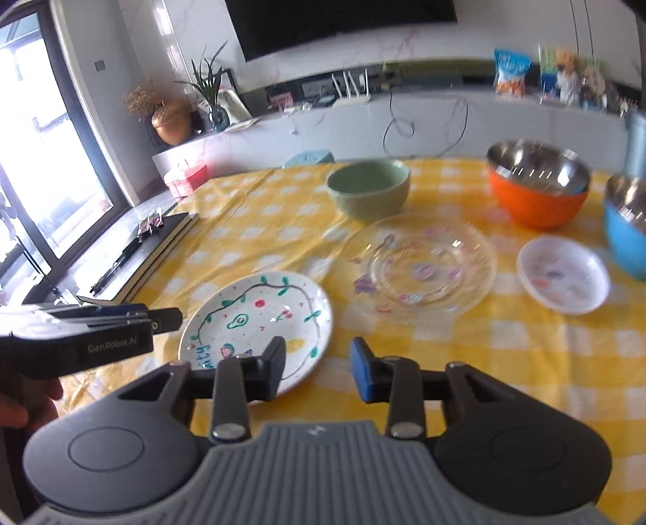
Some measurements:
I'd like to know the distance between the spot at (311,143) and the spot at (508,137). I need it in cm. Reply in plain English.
The direct distance between the spot at (311,143) and the spot at (508,137) works out to 106 cm.
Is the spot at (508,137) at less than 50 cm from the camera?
No.
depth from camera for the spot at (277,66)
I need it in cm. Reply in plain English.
The camera sees the spot at (277,66) at a depth of 154 cm.
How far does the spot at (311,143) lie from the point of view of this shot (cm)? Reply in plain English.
Measured from the camera, the spot at (311,143) is 158 cm away.
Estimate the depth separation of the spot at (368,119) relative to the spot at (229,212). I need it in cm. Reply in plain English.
Compared with the spot at (229,212), the spot at (368,119) is farther from the lens by 88 cm.
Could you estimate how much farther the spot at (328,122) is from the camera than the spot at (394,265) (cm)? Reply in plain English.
The spot at (328,122) sits deeper in the scene than the spot at (394,265), by 117 cm.
